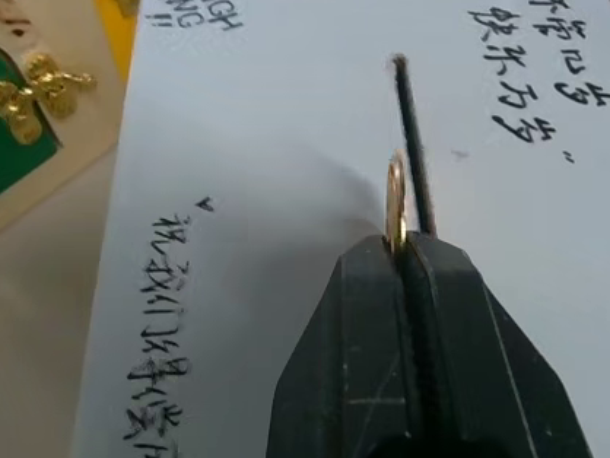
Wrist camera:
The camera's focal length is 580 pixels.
[request] From where the camera sits, does the spot at pixel (83, 18) lie nearer than the gold coin @ (394, 200)? (yes/no)
[reply] no
[request] Can you tell if the spot at pixel (148, 172) is more than 3 in away from the camera? (yes/no)
[reply] yes
[request] Could you check if the spot at pixel (491, 350) is closer to the camera than 1 in? (yes/no)
[reply] no
[request] Give an estimate of the distance between the spot at pixel (578, 223) and the gold coin @ (394, 200).
[reply] roughly 1.5 in
[request] Is the separation between the spot at pixel (553, 321) and the camera under 2.3 in? (yes/no)
[reply] no
